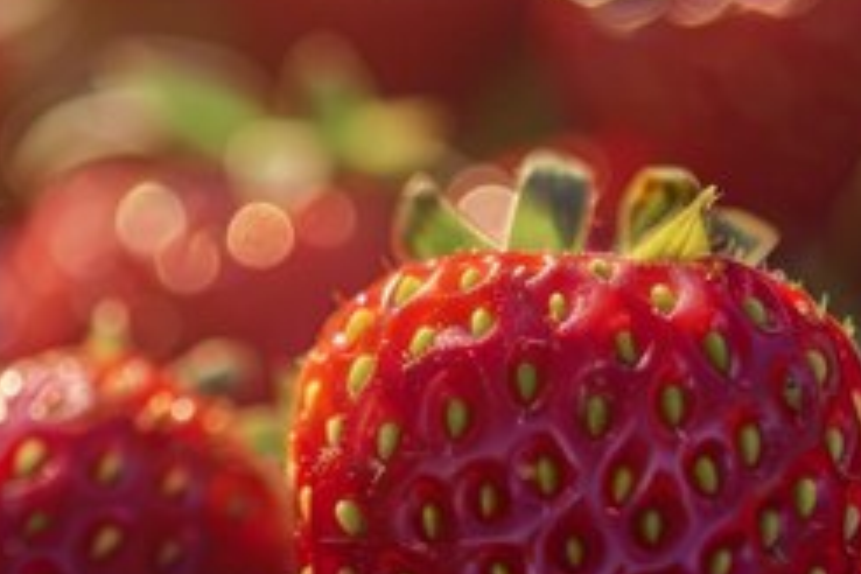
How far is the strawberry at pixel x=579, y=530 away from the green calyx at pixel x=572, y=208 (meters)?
about 0.027 m
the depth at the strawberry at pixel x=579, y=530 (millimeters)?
about 203 mm
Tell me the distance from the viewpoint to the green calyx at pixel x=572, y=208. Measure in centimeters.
about 22.2 cm
